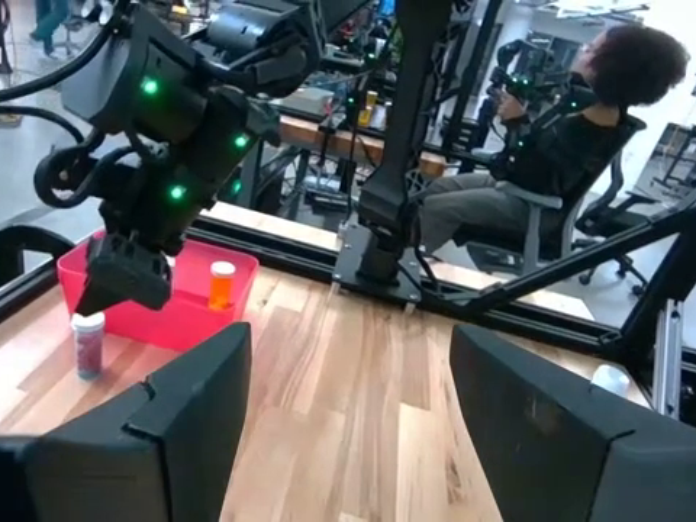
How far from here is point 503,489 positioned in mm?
85

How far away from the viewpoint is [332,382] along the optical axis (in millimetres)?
493

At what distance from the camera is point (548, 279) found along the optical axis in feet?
2.08

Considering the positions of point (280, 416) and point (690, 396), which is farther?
point (690, 396)

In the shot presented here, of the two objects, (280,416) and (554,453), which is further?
(280,416)

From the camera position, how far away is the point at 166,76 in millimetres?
278

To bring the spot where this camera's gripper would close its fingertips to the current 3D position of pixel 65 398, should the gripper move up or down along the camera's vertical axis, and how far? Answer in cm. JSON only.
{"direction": "down", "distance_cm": 9.9}

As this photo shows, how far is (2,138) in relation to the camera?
3.11 m

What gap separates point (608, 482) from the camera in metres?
0.06

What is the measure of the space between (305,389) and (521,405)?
415 mm

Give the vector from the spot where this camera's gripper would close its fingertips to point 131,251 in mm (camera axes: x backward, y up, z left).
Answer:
(-211, 27, 156)

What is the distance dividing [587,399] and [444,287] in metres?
0.63

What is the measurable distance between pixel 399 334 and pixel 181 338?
270 millimetres

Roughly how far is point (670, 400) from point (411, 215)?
38.5 cm

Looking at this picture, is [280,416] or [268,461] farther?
[280,416]

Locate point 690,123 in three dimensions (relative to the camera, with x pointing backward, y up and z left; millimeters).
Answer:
(-4179, 1171, -2923)

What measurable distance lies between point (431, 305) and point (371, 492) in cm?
32.4

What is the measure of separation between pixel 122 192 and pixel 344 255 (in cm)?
42.2

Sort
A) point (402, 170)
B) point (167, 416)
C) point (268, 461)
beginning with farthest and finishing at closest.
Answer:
point (402, 170)
point (268, 461)
point (167, 416)

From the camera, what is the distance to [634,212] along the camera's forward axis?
3.21 meters

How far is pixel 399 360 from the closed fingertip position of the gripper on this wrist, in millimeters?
459

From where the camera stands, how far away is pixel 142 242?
0.33m

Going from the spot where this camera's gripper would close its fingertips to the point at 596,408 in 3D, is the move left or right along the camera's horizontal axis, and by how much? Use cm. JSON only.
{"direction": "right", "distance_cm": 3.2}

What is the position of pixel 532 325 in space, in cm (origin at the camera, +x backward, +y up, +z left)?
(-66.9, -9.0, -25.6)

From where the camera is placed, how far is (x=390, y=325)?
2.028 ft

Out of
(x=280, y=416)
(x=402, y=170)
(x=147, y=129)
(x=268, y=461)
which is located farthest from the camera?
(x=402, y=170)

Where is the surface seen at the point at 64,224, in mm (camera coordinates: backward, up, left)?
(-2344, 193, 1477)
